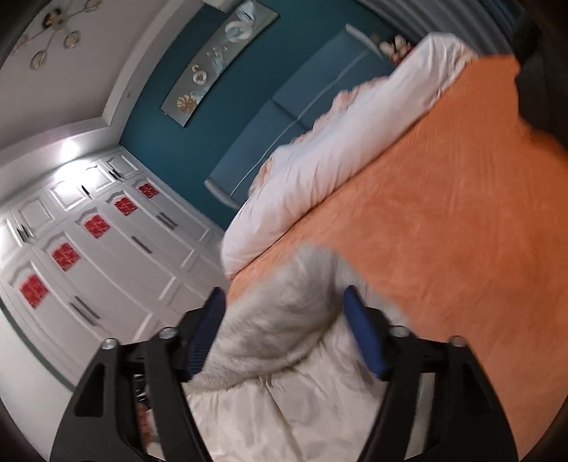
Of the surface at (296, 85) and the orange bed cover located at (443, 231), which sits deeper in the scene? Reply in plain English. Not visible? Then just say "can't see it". Between the surface at (296, 85) and the orange bed cover located at (443, 231), the one lying at greater depth is the surface at (296, 85).
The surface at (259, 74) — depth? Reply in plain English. From the viewpoint of this photo, the surface at (259, 74) is 152 centimeters away.
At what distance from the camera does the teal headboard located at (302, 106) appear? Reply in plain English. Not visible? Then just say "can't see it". The teal headboard located at (302, 106) is at a depth of 152 centimeters.
